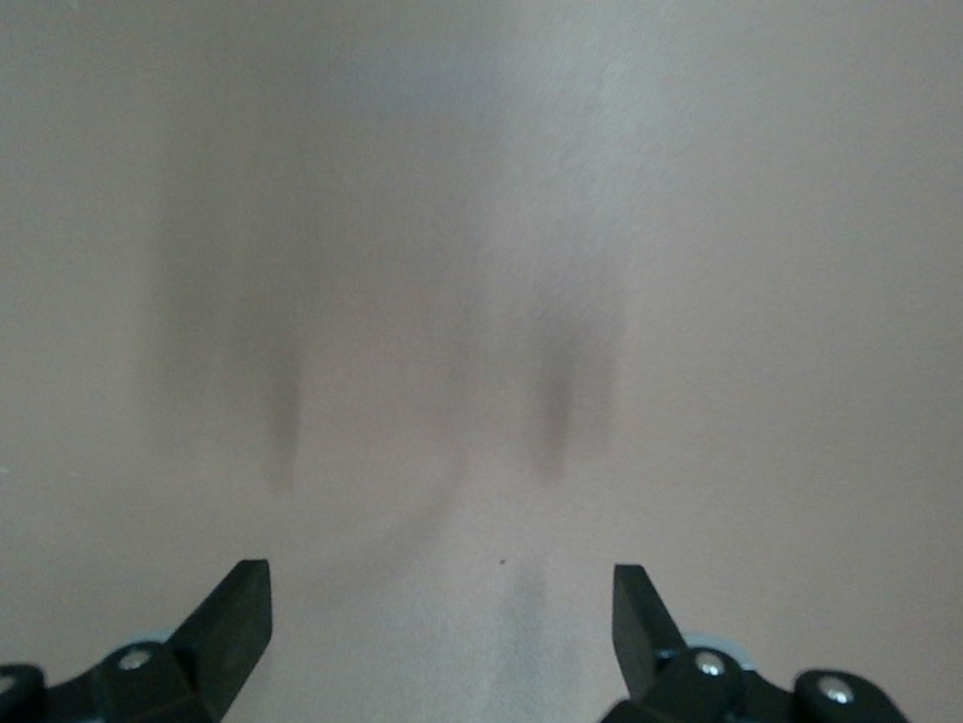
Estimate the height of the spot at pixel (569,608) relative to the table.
0.0 inches
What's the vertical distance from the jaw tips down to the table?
1.2 inches
